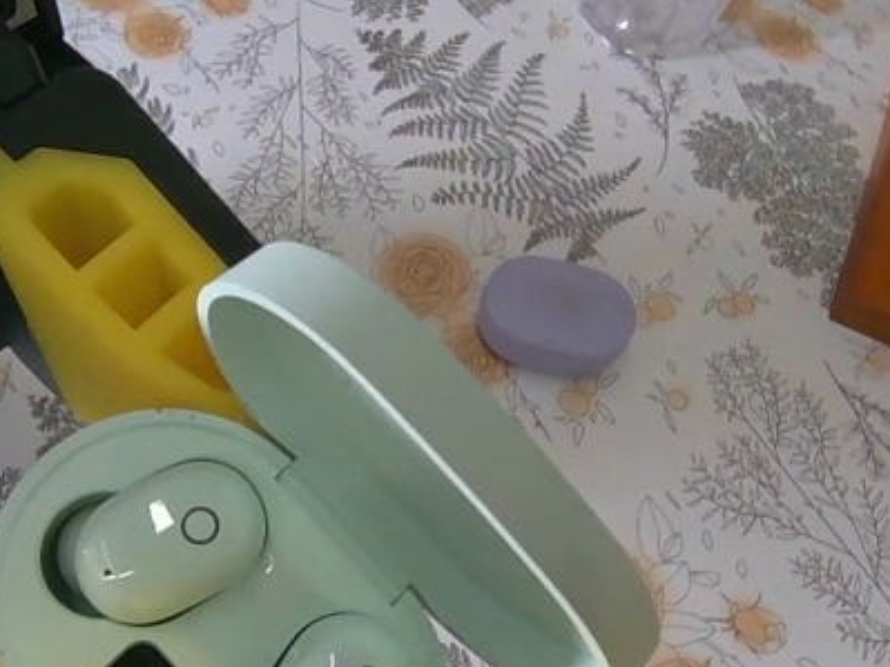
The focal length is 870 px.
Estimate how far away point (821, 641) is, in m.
0.313
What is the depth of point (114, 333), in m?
0.109
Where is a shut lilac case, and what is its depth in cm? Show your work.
Position in the image: (558, 311)
Edge pixels: (480, 299), (629, 336)
Apparent size = √((629 - 480)² + (336 - 299)²) = 154 px
Real size ≈ 5.8 cm
Distance from the camera = focal length · real size / apparent size = 870 · 5.8 / 154 = 32.8 cm
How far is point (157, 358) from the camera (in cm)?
11.0
